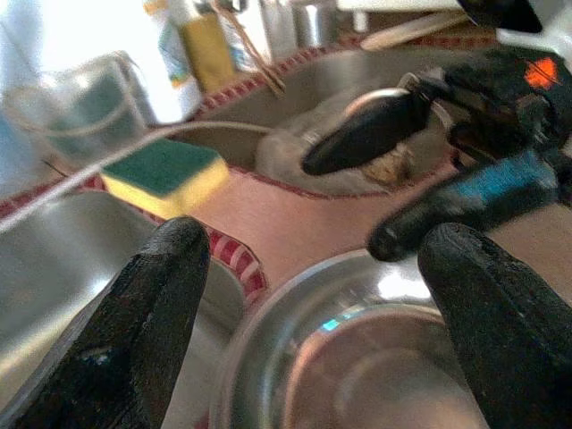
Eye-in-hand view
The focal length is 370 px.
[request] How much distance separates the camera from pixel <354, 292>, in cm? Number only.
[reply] 18.2
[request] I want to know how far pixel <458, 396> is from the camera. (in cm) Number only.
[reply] 14.6
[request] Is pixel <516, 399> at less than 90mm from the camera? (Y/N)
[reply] Y
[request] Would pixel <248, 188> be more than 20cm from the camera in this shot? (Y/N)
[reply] Y
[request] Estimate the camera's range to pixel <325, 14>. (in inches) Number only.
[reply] 23.6
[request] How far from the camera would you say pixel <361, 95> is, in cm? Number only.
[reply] 58.9
